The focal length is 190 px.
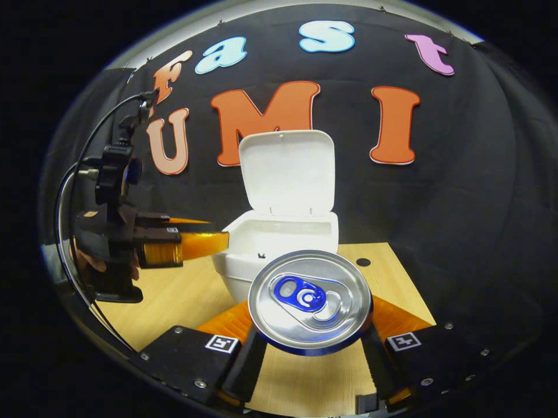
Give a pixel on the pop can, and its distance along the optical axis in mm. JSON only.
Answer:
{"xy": [310, 302], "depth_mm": 87}

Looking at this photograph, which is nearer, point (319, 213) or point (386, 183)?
point (319, 213)

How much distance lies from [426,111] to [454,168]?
0.766ft

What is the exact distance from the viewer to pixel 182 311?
0.38 metres

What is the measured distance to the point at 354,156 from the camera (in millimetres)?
502

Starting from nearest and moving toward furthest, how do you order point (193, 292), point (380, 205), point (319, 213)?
1. point (319, 213)
2. point (193, 292)
3. point (380, 205)

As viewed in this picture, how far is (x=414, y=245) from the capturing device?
58.4 centimetres

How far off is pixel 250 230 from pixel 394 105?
55.6cm

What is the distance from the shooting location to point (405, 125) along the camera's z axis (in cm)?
40.5

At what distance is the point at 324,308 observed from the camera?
85mm

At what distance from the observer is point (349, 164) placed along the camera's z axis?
1.702 feet

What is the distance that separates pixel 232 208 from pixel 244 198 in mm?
73

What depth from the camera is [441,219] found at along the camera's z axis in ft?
1.54

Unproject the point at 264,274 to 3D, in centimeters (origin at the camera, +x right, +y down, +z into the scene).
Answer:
(-0.9, 4.3, 10.4)

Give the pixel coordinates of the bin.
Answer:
(280, 244)

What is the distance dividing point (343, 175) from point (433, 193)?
33.9cm

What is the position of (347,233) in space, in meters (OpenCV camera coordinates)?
(0.249, 0.101, 0.647)

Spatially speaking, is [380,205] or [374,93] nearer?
[374,93]

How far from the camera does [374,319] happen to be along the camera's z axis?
0.273 ft
